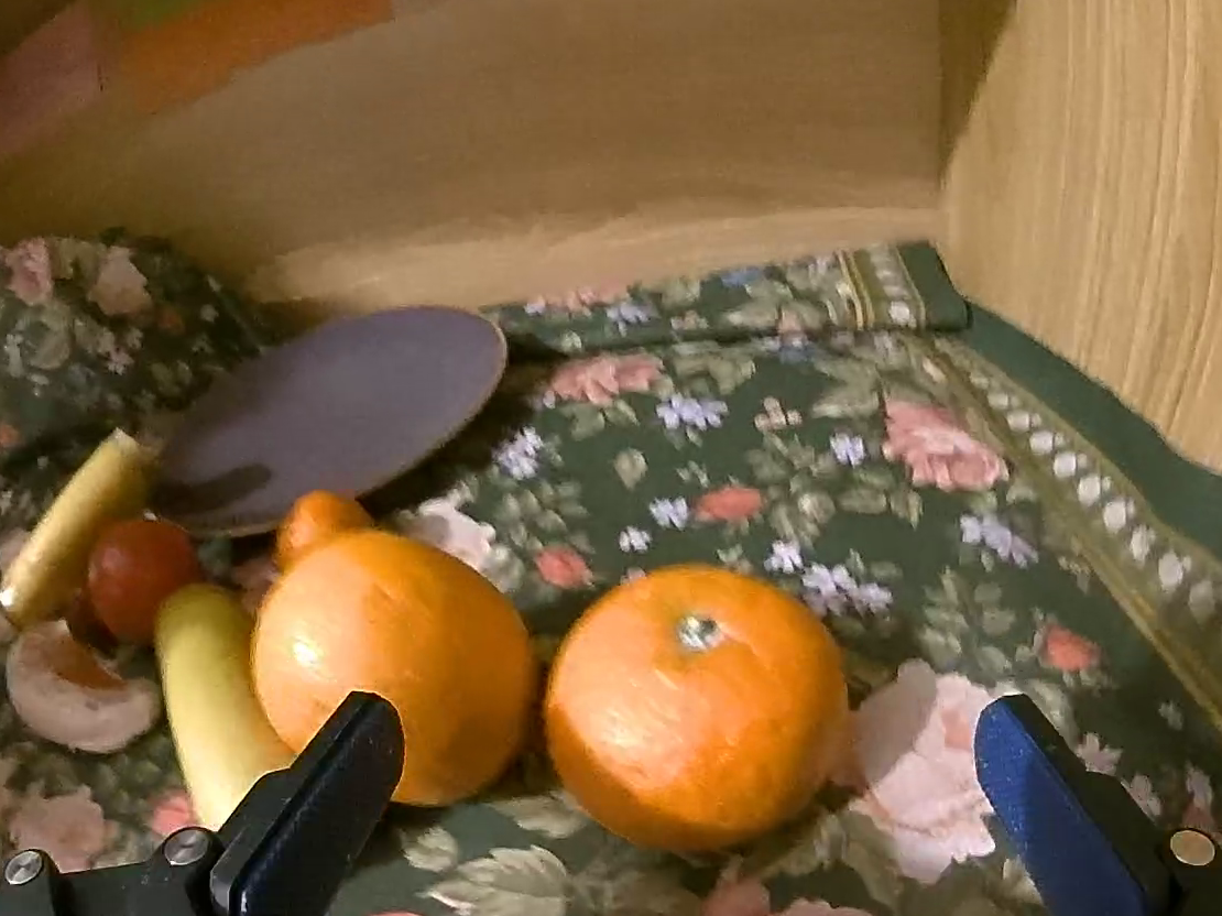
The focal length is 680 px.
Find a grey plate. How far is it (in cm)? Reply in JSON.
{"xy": [361, 397], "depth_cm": 31.1}
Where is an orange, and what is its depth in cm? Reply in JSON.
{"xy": [697, 690], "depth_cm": 12.1}
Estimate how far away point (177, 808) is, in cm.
14.2
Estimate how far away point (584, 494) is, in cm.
24.8
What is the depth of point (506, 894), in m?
0.125
